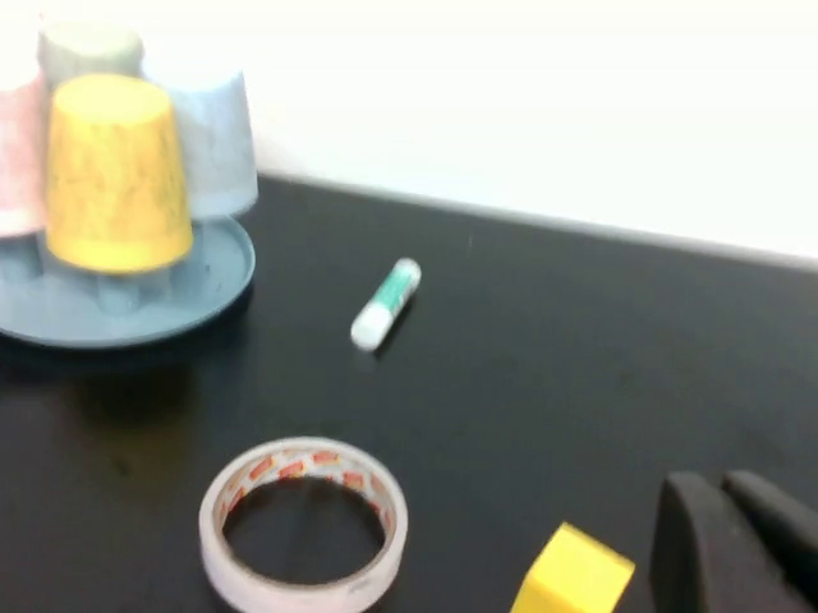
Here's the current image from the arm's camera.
- est. length of the yellow cup at 118,197: 4.0in
- the yellow cup at 118,197–the tape roll at 288,459 distance: 6.2in
- the yellow cup at 118,197/the yellow cube at 578,575 closer to camera: the yellow cube
